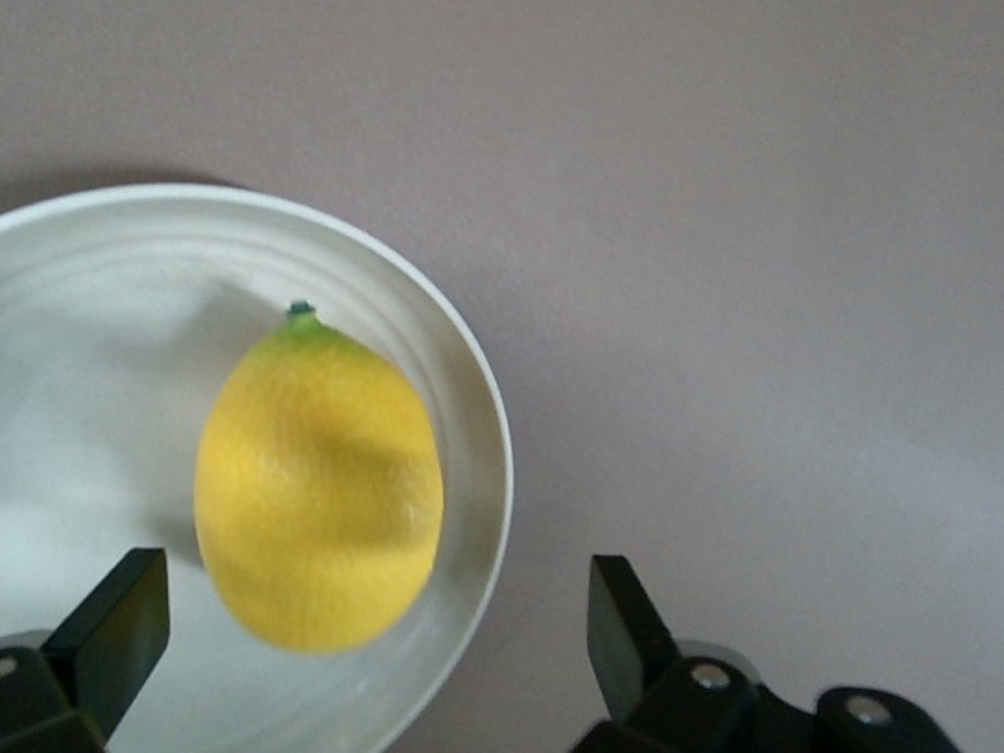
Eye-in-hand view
Set the gripper width for the small yellow lemon: how wide is it? Answer: 0.066 meters
Find the depth of the small yellow lemon. Answer: 0.156 meters
